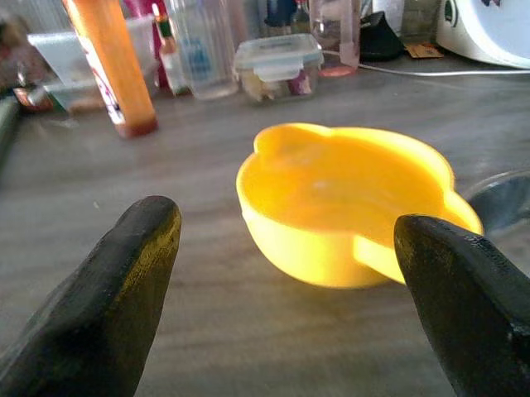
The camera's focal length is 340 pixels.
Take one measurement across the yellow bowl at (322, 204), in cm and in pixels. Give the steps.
Real span: about 10.7 cm
Edges: (239, 199), (477, 216)
Span in the image = sqrt((477 - 239)^2 + (216 - 199)^2) = 239 px
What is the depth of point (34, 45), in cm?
48.7
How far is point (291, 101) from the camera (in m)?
0.448
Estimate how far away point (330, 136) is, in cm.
21.8
